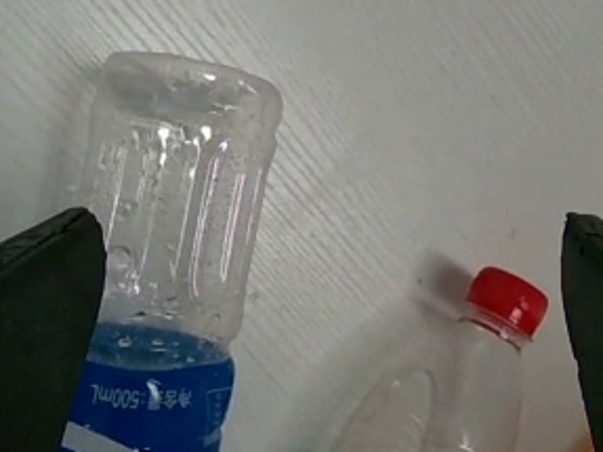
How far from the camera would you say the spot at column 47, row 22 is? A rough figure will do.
295 mm
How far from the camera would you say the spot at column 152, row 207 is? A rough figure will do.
315 mm
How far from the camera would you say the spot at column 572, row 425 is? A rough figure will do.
395 mm
